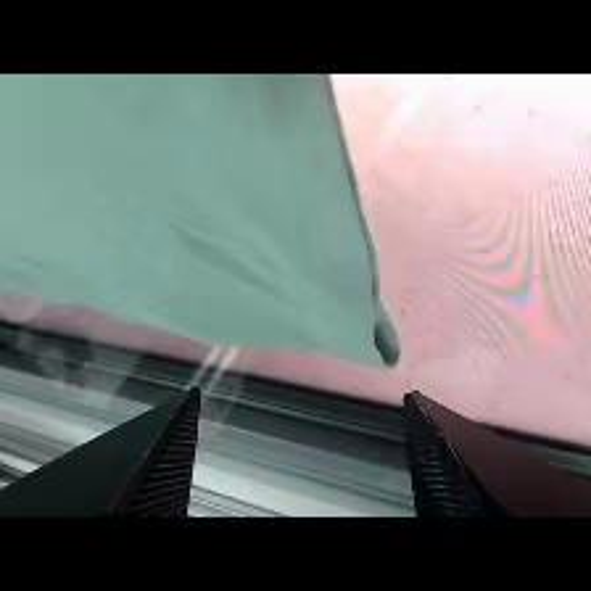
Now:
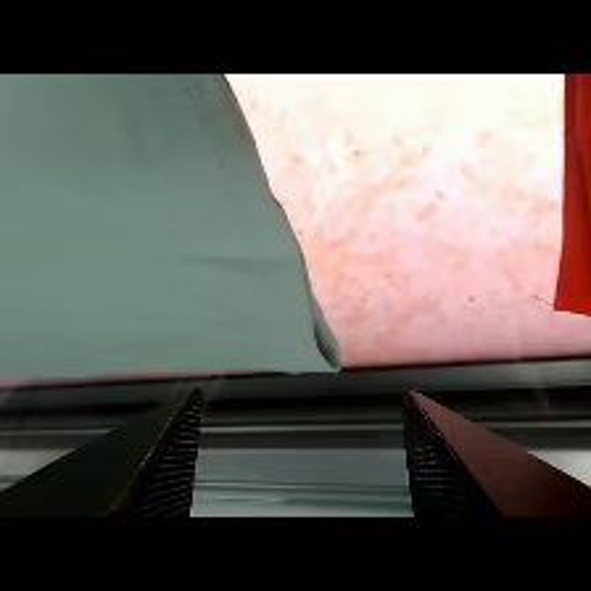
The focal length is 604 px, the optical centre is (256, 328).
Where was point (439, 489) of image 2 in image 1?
on the gripper
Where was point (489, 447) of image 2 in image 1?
on the gripper
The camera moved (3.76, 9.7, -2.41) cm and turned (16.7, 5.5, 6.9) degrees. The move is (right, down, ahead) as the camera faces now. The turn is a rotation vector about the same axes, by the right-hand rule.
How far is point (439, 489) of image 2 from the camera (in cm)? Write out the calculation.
Same point in image 1: it moves with the camera, so can't triangulate
Depth: about 14.0 cm
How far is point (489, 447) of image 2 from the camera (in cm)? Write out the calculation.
Same point in image 1: it moves with the camera, so can't triangulate
Depth: about 12.4 cm
